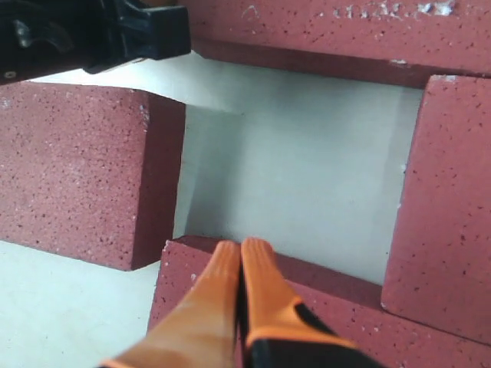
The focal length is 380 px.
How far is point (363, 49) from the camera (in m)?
0.20
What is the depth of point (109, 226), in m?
0.25
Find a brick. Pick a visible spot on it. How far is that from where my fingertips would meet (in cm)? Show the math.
Where the fingertips would meet: pixel (242, 268), depth ≈ 12.0 cm
Brick: pixel (89, 179), depth ≈ 25.5 cm
Forward = object depth - fingertip depth = 25.5 - 12.0 = 13.5 cm
Right of the fingertips ≈ -10.3 cm
Down from the fingertips ≈ -2.4 cm
Total distance = √(forward² + right² + down²) = √(13.5² + (-10.3)² + (-2.4)²) = 17.1 cm
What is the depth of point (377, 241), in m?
0.24
